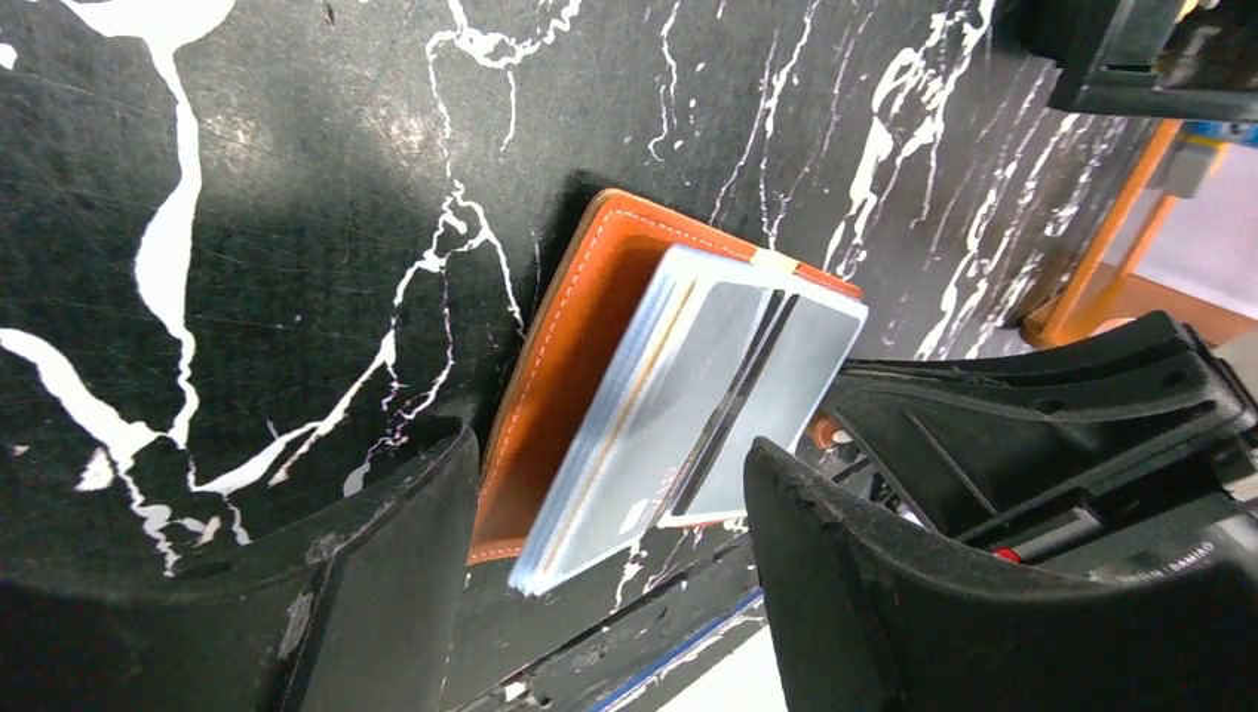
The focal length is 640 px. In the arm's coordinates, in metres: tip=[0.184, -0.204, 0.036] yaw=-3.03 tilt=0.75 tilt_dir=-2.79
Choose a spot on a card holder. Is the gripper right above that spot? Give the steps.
Card holder: at (631, 229)
Spot straight below the gripper: (607, 438)
Gap right in the image ≈ 0.021 m
Gap up in the image ≈ 0.040 m
Image right, in the arm's axes = (cos(yaw), sin(yaw)) = (cos(-3.03), sin(-3.03)) = (-0.994, -0.111)
Image up, in the arm's axes = (-sin(yaw), cos(yaw)) = (0.111, -0.994)
Move = gap right × image right + gap up × image up = 0.021 × (-0.994, -0.111) + 0.040 × (0.111, -0.994) = (-0.016, -0.042) m
New position = tip + move = (0.184, -0.204) + (-0.016, -0.042) = (0.168, -0.246) m
Length of the move = √((-0.016)² + (-0.042)²) = 0.045 m
Lined up (within 0.02 m)? 0.045 ≥ 0.02, so no
